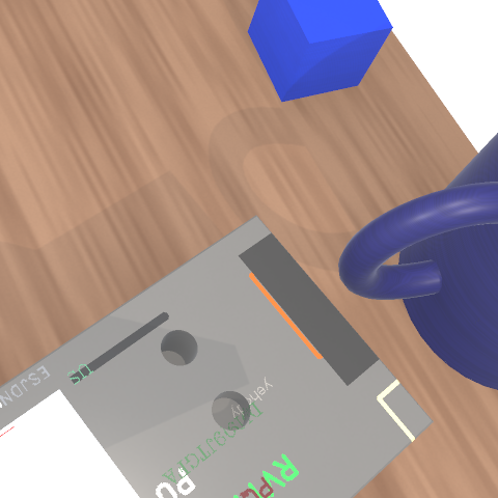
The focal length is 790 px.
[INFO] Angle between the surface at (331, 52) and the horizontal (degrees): 90°
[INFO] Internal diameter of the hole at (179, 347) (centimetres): 1cm
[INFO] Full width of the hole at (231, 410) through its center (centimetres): 1cm
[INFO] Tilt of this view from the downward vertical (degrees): 29°
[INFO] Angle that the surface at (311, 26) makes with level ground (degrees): 0°
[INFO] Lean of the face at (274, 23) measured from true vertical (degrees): 0°
